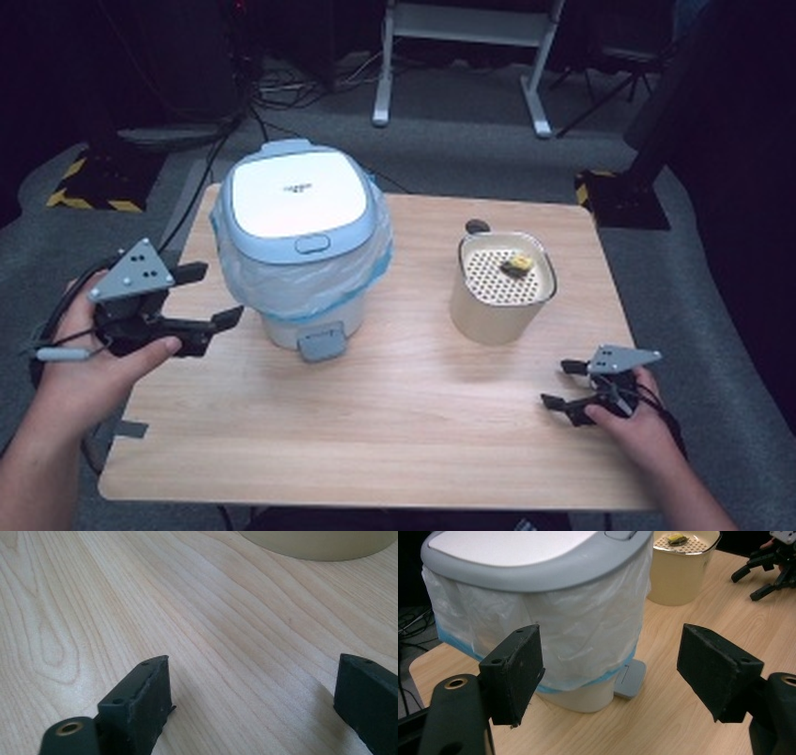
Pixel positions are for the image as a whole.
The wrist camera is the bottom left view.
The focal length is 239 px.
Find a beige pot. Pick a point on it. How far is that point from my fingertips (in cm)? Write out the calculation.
Where the fingertips would meet: at (251, 665), depth ≈ 11.2 cm
Beige pot: at (317, 536), depth ≈ 13.8 cm
Forward = object depth − fingertip depth = 13.8 − 11.2 = 2.6 cm
Right of the fingertips ≈ 4.1 cm
Down from the fingertips ≈ -7.3 cm
Distance = √(forward² + right² + down²) = √(2.6² + 4.1² + (-7.3)²) = 8.8 cm
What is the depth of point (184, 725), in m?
0.100
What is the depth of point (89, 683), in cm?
11.0
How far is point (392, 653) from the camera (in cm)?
11.5
